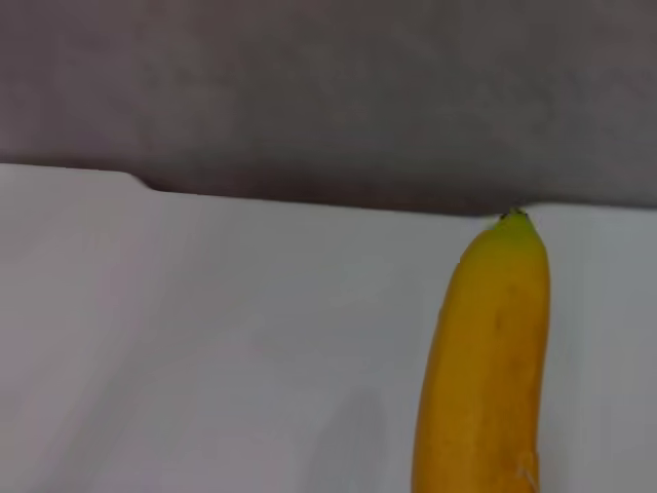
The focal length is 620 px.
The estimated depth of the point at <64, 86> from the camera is 23.4 inches.
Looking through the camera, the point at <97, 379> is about 17.3 inches away.
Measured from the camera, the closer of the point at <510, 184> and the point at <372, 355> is the point at <372, 355>.
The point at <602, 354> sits 15.4 inches from the camera.
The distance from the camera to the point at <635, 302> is 16.4 inches.
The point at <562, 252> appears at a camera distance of 18.0 inches.
